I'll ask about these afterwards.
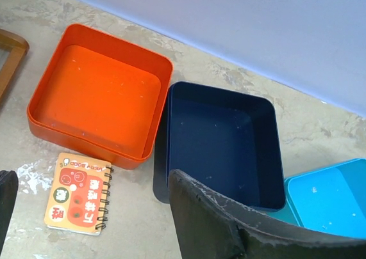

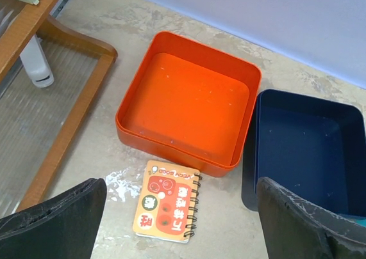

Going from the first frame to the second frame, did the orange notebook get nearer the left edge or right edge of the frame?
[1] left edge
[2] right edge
2
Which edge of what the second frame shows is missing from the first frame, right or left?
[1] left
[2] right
1
